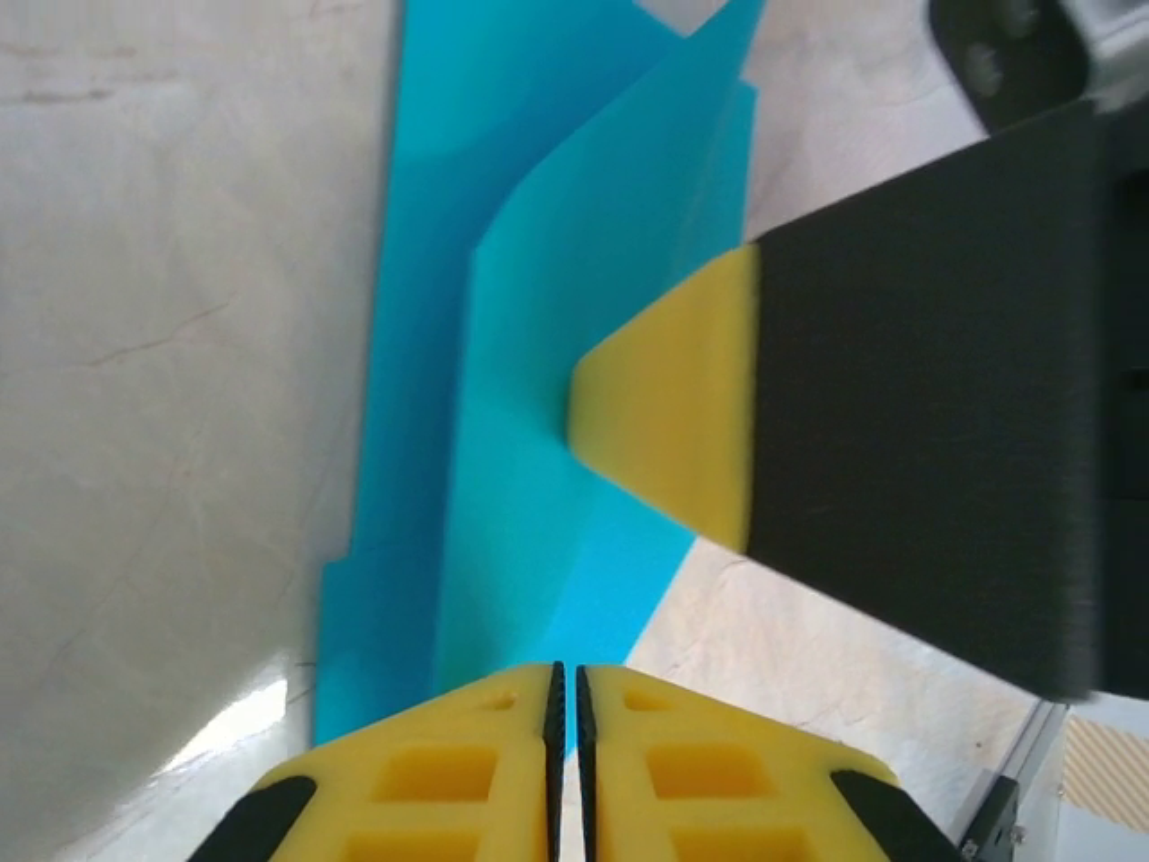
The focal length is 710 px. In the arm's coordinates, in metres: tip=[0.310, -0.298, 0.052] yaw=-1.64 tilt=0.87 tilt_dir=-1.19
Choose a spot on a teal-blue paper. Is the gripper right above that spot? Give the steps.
Teal-blue paper: at (552, 61)
Going straight down, the gripper lands at: (463, 652)
Gap right in the image ≈ 0.027 m
Gap up in the image ≈ 0.096 m
Image right, in the arm's axes = (cos(yaw), sin(yaw)) = (cos(-1.64), sin(-1.64)) = (-0.069, -0.998)
Image up, in the arm's axes = (-sin(yaw), cos(yaw)) = (0.998, -0.069)
Move = gap right * image right + gap up * image up = 0.027 * (-0.069, -0.998) + 0.096 * (0.998, -0.069) = (0.094, -0.034) m
New position = tip + move = (0.310, -0.298) + (0.094, -0.034) = (0.404, -0.332) m
Length of the move = sqrt(0.094^2 + (-0.034)^2) = 0.100 m
Lined up (within 0.02 m)? 0.100 >= 0.02, so no
